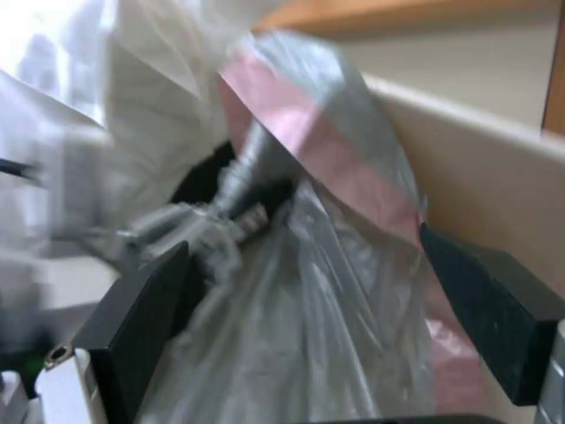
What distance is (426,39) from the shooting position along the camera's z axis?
0.990ft

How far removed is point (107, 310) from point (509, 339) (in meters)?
0.113

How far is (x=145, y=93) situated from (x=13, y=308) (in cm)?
24.8

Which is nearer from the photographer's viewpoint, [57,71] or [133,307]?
[133,307]

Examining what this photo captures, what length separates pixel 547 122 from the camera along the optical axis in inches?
10.52

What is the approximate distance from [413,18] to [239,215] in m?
0.238

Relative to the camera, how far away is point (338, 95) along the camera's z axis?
0.538 ft

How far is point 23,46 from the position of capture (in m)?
0.288

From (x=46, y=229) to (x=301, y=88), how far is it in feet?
1.152

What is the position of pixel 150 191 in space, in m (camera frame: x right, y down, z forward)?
(-0.197, -0.026, 0.427)

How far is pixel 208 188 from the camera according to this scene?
535mm

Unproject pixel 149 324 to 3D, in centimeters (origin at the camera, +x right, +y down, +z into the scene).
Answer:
(-4.3, 2.6, 9.1)

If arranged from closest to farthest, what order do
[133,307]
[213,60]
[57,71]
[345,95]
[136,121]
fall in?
[133,307] → [345,95] → [57,71] → [136,121] → [213,60]

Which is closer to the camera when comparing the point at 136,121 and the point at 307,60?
the point at 307,60

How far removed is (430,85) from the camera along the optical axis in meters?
0.322

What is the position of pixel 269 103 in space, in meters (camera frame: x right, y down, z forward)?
(-0.008, -0.051, 0.177)

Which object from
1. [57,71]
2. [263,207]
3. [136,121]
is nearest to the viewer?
[263,207]

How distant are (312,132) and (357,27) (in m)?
0.228

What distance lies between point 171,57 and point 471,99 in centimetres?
34.0

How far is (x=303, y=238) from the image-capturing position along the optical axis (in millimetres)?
204

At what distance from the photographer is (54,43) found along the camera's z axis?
11.22 inches

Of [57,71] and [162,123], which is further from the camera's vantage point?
[162,123]

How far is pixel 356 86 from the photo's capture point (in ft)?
0.557
